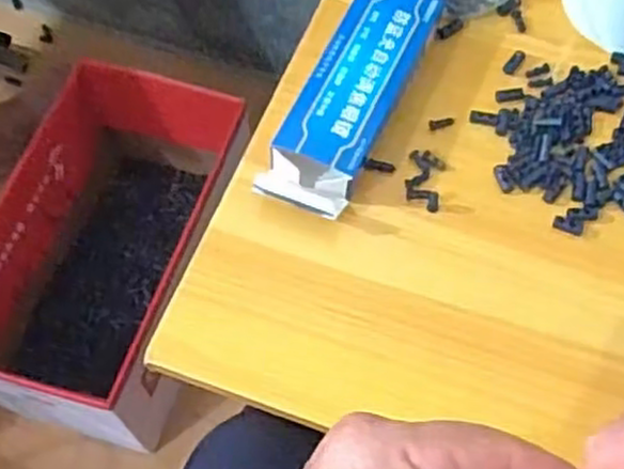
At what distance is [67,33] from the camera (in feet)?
4.148

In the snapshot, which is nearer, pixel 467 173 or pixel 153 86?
pixel 467 173

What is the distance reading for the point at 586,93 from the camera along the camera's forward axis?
1.736 ft

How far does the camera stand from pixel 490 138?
1.696 feet

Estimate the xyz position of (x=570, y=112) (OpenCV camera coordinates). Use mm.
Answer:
(169, -80, 522)

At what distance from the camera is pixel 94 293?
3.244 feet

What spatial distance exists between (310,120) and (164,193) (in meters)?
0.562

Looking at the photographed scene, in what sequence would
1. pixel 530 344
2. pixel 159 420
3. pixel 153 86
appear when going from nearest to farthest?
pixel 530 344 → pixel 159 420 → pixel 153 86

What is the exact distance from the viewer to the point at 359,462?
8.49 inches

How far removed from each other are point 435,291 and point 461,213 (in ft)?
0.180

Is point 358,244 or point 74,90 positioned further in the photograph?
point 74,90

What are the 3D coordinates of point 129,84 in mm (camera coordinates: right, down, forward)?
(-220, -180, 977)

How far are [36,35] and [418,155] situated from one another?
92.2 centimetres

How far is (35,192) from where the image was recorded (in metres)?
0.908

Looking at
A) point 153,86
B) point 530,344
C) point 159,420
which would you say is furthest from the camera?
point 153,86

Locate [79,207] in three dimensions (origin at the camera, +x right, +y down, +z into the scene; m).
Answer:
(-0.282, -0.032, 0.980)

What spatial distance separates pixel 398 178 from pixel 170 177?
0.564 m

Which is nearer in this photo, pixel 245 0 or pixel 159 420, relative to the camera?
pixel 159 420

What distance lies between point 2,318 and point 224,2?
0.513 meters

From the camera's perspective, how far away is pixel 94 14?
4.193 feet

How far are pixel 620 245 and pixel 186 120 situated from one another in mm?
657

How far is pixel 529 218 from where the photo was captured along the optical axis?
1.608 ft

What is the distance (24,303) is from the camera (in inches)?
36.89
